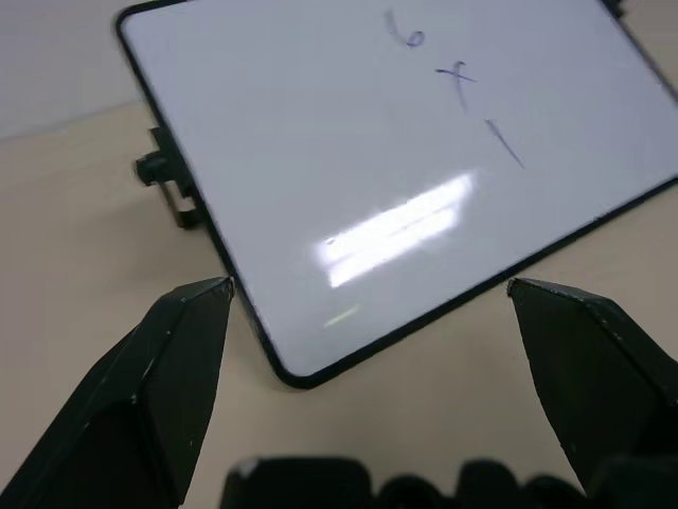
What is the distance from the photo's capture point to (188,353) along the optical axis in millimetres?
74

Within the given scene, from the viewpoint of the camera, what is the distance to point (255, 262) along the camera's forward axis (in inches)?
7.36

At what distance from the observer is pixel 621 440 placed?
66 mm

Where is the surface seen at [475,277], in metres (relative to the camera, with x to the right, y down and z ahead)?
(0.066, 0.010, 0.202)

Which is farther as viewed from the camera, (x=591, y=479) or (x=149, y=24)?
(x=149, y=24)

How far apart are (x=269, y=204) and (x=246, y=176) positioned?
17mm

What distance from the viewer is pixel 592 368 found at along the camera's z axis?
72 millimetres

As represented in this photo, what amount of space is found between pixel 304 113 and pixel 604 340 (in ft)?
0.566

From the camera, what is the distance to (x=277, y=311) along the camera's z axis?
18.4 cm

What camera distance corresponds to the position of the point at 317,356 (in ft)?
0.596

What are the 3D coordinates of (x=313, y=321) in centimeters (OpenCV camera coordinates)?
(-1.2, 2.9, 18.5)

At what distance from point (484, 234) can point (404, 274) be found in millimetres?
49

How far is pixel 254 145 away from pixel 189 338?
0.142 m

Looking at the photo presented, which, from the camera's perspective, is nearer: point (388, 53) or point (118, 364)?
point (118, 364)

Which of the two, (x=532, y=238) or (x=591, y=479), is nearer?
(x=591, y=479)

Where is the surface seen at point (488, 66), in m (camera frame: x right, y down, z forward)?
(0.084, -0.108, 0.234)

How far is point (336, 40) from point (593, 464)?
8.50 inches

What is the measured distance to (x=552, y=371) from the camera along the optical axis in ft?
0.278

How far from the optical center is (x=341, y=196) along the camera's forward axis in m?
0.201

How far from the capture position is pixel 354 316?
189 millimetres

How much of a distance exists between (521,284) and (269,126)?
0.146 meters
